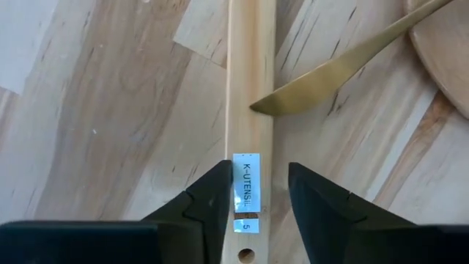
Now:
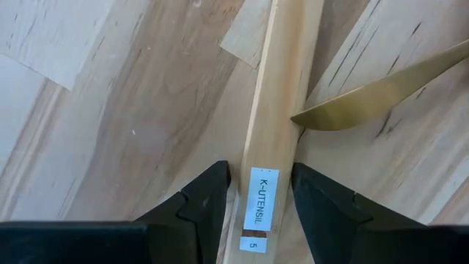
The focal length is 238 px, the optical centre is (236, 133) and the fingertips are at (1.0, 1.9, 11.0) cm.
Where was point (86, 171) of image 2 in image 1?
[50, 174]
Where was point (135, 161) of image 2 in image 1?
[99, 160]
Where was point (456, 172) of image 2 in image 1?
[396, 142]
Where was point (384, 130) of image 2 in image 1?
[334, 109]
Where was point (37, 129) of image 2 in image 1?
out of view
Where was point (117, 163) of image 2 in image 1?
[81, 163]
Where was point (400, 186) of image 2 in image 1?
[352, 159]
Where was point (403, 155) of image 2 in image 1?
[352, 130]
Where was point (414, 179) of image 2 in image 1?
[363, 151]
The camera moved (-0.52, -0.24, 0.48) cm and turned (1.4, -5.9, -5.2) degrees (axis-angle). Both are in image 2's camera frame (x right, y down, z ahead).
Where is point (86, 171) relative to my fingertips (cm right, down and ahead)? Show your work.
In image 1: (50, 174)
Lens distortion: small
Corrected for the turn = (50, 174) rotated by (-1.4, 5.9, 5.2) degrees = (83, 162)
Shift in y = 162 − 171 = -9 px, too small to triangulate
Estimated depth ≈ 9.4 cm
Right of the camera = (x − centre x) × depth / focal length = (86 − 236) × 9.4 / 238 = -5.9 cm
Down from the camera = (y − centre y) × depth / focal length = (171 − 133) × 9.4 / 238 = 1.5 cm
From the fingertips = (right, down, depth) − fingertips = (-5.9, 1.5, 9.4) − (1.0, 1.9, 11.0) = (-6.9, -0.4, -1.6) cm
Between the fingers? no
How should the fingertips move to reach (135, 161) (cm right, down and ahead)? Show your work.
In image 1: (99, 160)
Lens distortion: small
Corrected for the turn = (99, 160) rotated by (-1.4, 5.9, 5.2) degrees = (128, 154)
Shift in x = 128 − 135 = -7 px, too small to triangulate
Estimated depth ≈ 9.3 cm
Right of the camera = (x − centre x) × depth / focal length = (135 − 236) × 9.3 / 238 = -3.9 cm
Down from the camera = (y − centre y) × depth / focal length = (161 − 133) × 9.3 / 238 = 1.1 cm
From the fingertips = (right, down, depth) − fingertips = (-3.9, 1.1, 9.3) − (1.0, 1.9, 11.0) = (-4.9, -0.8, -1.7) cm
Between the fingers? maybe
